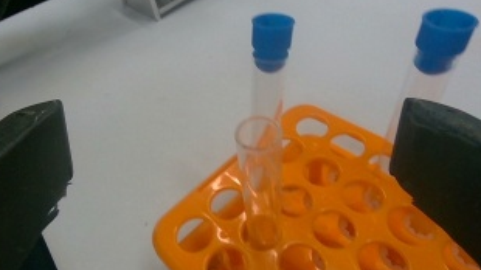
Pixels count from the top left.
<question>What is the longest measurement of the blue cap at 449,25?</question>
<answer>~2.3 centimetres</answer>
